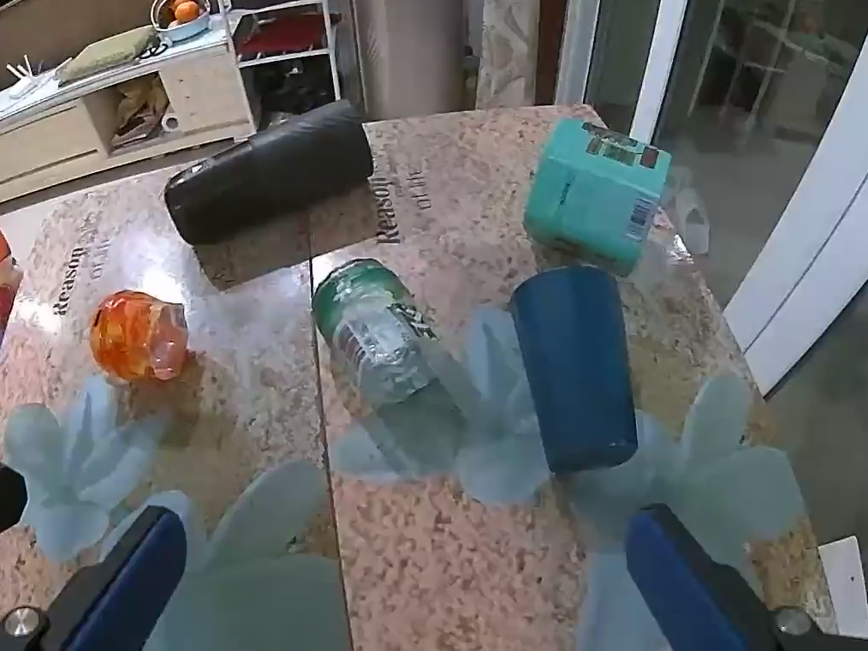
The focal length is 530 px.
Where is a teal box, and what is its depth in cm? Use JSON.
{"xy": [600, 182], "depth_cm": 33.6}
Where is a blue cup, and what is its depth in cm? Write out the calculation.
Pixel: (567, 313)
Edges: (528, 380), (627, 356)
Span in the image = sqrt((627 - 528)^2 + (380 - 356)^2) = 102 px
Physical span ≈ 6.4 cm
Depth = focal length * physical span / span in the image = 530 * 6.4 / 102 = 33.3 cm
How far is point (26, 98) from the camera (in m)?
1.416
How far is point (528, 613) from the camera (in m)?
0.280
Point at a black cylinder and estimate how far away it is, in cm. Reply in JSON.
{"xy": [310, 158], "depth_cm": 41.0}
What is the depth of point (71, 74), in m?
1.379
